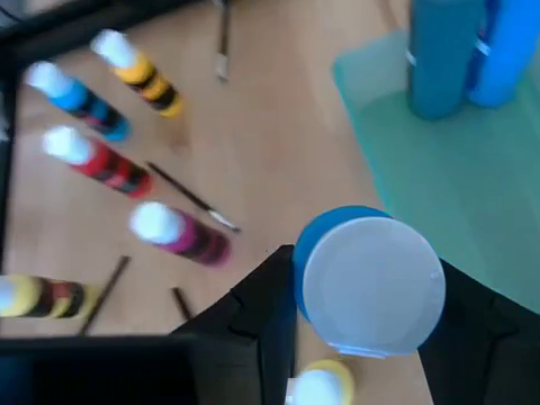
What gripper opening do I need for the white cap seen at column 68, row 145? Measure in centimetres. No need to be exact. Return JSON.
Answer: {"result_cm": 3}
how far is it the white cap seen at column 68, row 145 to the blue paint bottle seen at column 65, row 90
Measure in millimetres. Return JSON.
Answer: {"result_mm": 82}
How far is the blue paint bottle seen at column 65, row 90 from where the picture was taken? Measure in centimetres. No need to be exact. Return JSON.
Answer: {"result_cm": 34}
